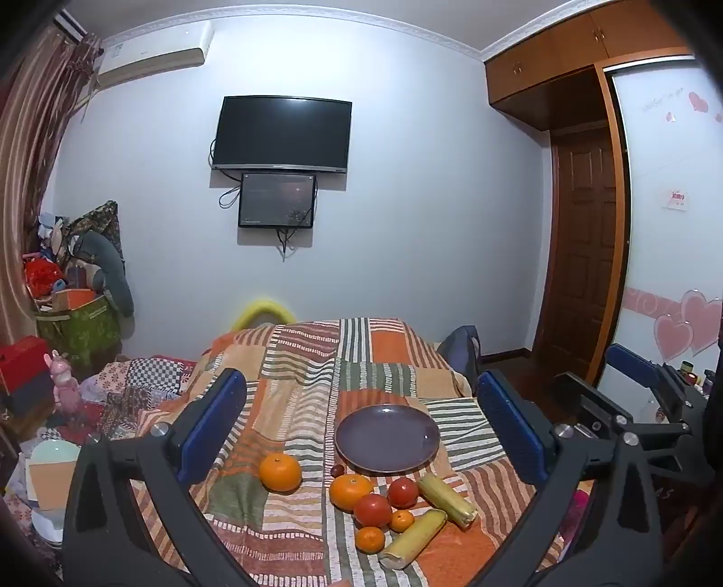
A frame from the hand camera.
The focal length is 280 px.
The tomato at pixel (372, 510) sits 0.26 m from the camera.
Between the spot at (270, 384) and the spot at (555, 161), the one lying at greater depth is the spot at (555, 161).
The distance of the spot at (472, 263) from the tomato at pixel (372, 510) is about 1.79 m.
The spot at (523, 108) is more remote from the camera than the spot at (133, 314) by 0.22 m.
